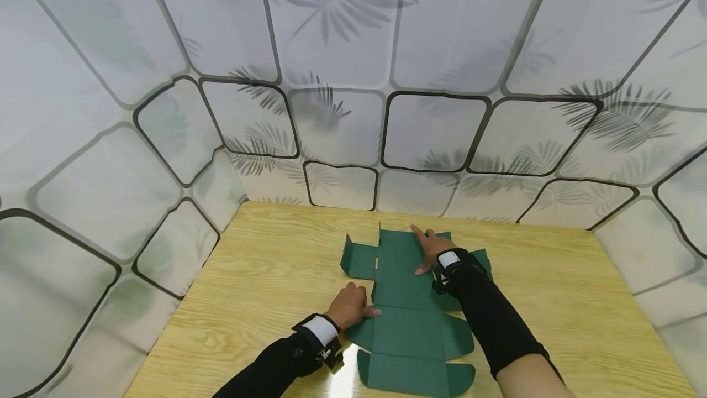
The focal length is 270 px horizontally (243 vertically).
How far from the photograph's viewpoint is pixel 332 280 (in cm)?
61.7

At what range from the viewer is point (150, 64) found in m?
0.456

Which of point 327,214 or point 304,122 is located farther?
point 327,214

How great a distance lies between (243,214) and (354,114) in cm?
45.5

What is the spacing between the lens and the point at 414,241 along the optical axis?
70.3 centimetres

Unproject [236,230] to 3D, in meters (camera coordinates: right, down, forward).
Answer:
(-0.314, 0.096, 0.717)

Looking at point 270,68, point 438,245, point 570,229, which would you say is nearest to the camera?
point 270,68

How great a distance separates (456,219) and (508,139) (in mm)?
288

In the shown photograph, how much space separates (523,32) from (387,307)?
59.6 centimetres

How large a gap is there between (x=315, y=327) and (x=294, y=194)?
0.424 metres

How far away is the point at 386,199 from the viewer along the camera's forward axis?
716 mm

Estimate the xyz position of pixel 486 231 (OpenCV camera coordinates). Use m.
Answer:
(0.369, 0.102, 0.728)

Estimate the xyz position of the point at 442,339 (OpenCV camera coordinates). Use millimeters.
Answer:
(176, 308, 521)

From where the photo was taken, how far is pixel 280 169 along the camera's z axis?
2.243 ft

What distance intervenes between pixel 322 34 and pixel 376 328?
2.006 feet

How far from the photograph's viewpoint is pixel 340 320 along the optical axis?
460 millimetres

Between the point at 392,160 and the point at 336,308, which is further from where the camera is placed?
the point at 392,160

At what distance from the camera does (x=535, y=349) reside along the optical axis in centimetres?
34.5

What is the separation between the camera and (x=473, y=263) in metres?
0.479

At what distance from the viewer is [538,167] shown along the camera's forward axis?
1.932ft

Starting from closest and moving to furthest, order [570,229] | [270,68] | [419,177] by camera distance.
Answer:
[270,68] → [419,177] → [570,229]

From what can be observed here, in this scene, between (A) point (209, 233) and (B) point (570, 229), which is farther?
(B) point (570, 229)

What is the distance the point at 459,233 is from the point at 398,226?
0.553ft
